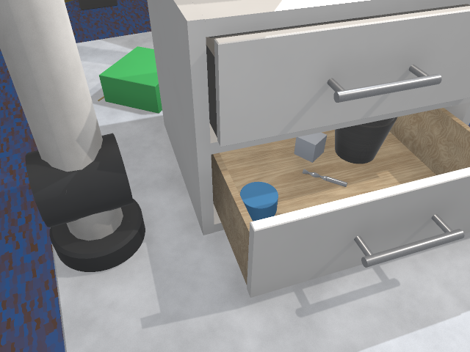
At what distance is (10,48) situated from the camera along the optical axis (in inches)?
13.70

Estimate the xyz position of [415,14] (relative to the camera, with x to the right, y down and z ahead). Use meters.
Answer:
(0.184, -0.165, 0.402)

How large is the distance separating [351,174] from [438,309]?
0.717ft

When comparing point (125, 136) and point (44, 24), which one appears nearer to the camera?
point (44, 24)

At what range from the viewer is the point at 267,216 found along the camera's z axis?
0.516 m

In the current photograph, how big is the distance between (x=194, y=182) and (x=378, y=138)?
0.274 metres

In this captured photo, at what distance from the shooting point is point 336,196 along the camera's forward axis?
55.6 cm

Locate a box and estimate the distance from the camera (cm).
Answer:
[134, 81], 71.8 cm

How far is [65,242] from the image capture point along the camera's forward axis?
472 millimetres

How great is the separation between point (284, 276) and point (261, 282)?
0.087 feet

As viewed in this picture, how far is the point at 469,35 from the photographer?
43.4 cm

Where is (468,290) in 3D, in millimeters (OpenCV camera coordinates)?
(276, 135, 466)

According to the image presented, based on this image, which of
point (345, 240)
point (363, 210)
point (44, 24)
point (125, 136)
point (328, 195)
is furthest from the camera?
point (125, 136)

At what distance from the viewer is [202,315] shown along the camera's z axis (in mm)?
440

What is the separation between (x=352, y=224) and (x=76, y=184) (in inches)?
11.42

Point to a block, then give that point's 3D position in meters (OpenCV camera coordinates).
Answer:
[310, 146], at (0.114, -0.045, 0.596)

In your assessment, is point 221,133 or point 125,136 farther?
point 125,136

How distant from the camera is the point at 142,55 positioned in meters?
0.799

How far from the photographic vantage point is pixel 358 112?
0.455 metres
